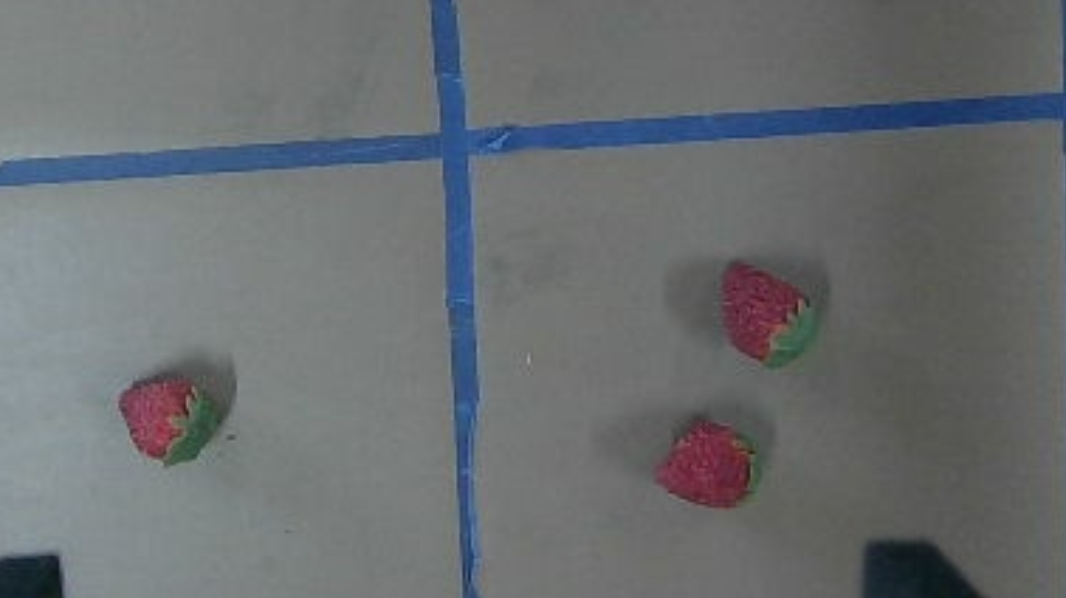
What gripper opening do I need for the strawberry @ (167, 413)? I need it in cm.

3.5 centimetres, roughly.

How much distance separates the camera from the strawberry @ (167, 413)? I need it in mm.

Maybe 484 millimetres.

